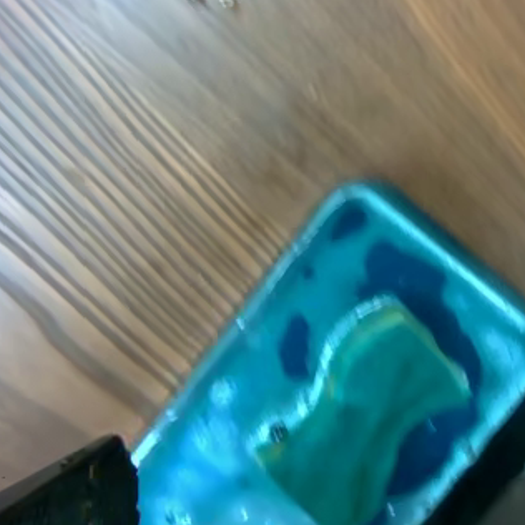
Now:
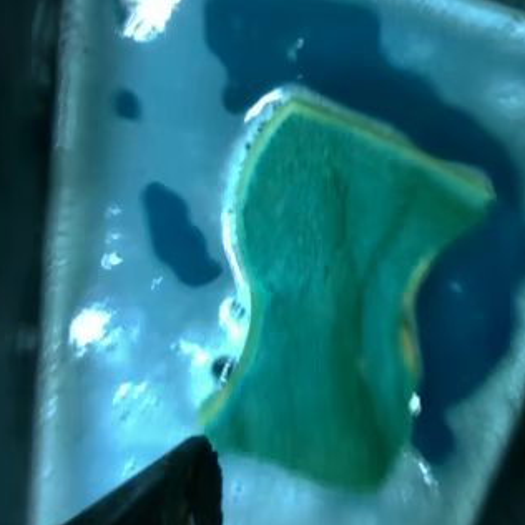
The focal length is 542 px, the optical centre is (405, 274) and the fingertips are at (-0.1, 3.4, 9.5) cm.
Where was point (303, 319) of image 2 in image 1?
[358, 423]
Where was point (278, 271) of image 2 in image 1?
[357, 393]
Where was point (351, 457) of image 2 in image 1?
[341, 513]
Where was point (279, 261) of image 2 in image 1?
[362, 390]
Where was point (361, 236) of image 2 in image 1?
[405, 392]
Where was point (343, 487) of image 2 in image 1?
out of view
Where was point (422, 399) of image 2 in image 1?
[387, 490]
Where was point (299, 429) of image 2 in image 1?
[322, 485]
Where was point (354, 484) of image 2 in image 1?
out of view
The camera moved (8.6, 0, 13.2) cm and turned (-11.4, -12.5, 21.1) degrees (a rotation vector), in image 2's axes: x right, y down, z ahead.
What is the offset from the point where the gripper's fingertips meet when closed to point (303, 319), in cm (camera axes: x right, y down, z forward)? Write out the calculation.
Match in image 1: (358, 423)
Lens distortion: small
Corrected for the turn = (358, 423) rotated by (11.4, 12.5, -21.1) degrees = (511, 300)
Disparity in x = 511 − 303 = 208 px
Pixels from centre = 511 − 405 = 106 px
Depth = (focal length × move right − pixels from centre × move ahead) ÷ disparity = (542 × 8.6 − 106 × 13.2) ÷ 208 = (4661.2 − 1399.2) ÷ 208 = 3262 ÷ 208 = 15.7 cm
Right of the camera = (x − centre x) × depth ÷ focal length = (303 − 405) × 15.7 ÷ 542 = -3.0 cm
Down from the camera = (y − centre y) × depth ÷ focal length = (319 − 274) × 15.7 ÷ 542 = 1.3 cm
Offset = (right, down, depth) − fingertips = (-3.0, 1.3, 15.7) − (-0.1, 3.4, 9.5) = (-2.9, -2.1, 6.2) cm
If I closed now, would that point be between the fingertips? no
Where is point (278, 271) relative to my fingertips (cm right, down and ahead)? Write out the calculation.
Match in image 1: (357, 393)
Lens distortion: small
Corrected for the turn = (357, 393) rotated by (11.4, 12.5, -21.1) degrees = (499, 274)
Disparity in x = 499 − 278 = 221 px
Pixels from centre = 499 − 405 = 94 px
Depth = (focal length × move right − pixels from centre × move ahead) ÷ disparity = (542 × 8.6 − 94 × 13.2) ÷ 221 = (4661.2 − 1240.8) ÷ 221 = 3420.4 ÷ 221 = 15.5 cm
Right of the camera = (x − centre x) × depth ÷ focal length = (278 − 405) × 15.5 ÷ 542 = -3.6 cm
Down from the camera = (y − centre y) × depth ÷ focal length = (271 − 274) × 15.5 ÷ 542 = -0.1 cm
Offset = (right, down, depth) − fingertips = (-3.6, -0.1, 15.5) − (-0.1, 3.4, 9.5) = (-3.5, -3.5, 6.0) cm
If I closed now, would that point be between the fingertips? no
